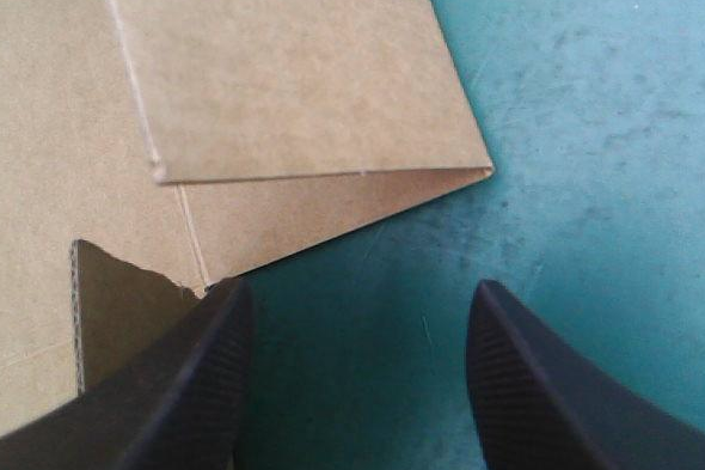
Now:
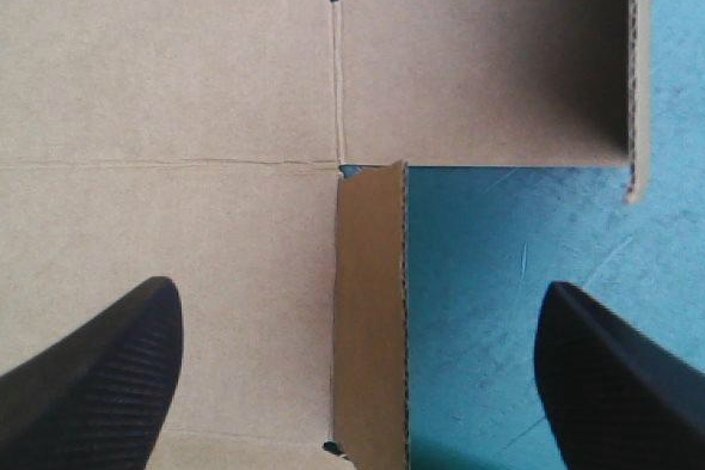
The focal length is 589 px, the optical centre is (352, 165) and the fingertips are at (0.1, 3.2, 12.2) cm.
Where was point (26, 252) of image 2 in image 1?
out of view
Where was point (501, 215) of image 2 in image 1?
[387, 287]
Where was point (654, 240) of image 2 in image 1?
[568, 260]
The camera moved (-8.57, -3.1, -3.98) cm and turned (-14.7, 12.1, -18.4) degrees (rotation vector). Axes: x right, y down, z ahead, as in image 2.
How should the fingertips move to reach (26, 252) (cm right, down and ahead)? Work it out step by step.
In image 1: out of view, so can't triangulate
Depth by eye ≈ 24.4 cm
Right of the camera ≈ -13.3 cm
Down from the camera ≈ 3.6 cm
Offset = (right, down, depth) − fingertips = (-13.3, 3.6, 24.4) − (0.1, 3.2, 12.2) = (-13.4, 0.4, 12.2) cm
If I closed now, would that point be between the fingertips? no
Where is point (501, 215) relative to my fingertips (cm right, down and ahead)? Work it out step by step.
In image 1: (387, 287)
Lens distortion: small
Corrected for the turn = (387, 287) rotated by (14.7, -12.1, 18.4) degrees = (248, 122)
Parallax in x = 248 − 501 = -253 px
Pixels from centre = 248 − 352 = -104 px
Depth = (focal length × move right − pixels from centre × move ahead) ÷ parallax = (589 × (-8.57) − (-104) × (-3.98)) ÷ (-253) = (-5047.73 − 413.92) ÷ (-253) = -5461.65 ÷ (-253) = 21.6 cm
Right of the camera = (x − centre x) × depth ÷ focal length = (501 − 352) × 21.6 ÷ 589 = 5.5 cm
Down from the camera = (y − centre y) × depth ÷ focal length = (215 − 165) × 21.6 ÷ 589 = 1.8 cm
Offset = (right, down, depth) − fingertips = (5.5, 1.8, 21.6) − (0.1, 3.2, 12.2) = (5.4, -1.4, 9.4) cm
If I closed now, would that point be between the fingertips? no
